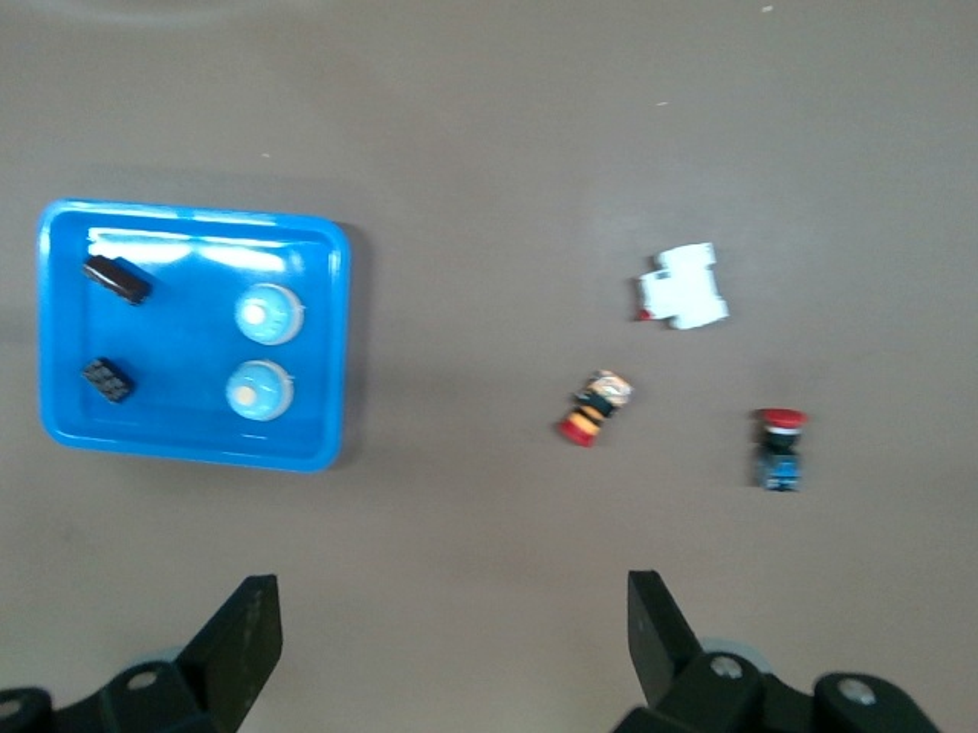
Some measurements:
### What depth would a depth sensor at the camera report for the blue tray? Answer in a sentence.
The range from the camera to the blue tray is 25.4 inches.

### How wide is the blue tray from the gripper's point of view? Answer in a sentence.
The true width of the blue tray is 13.1 inches.

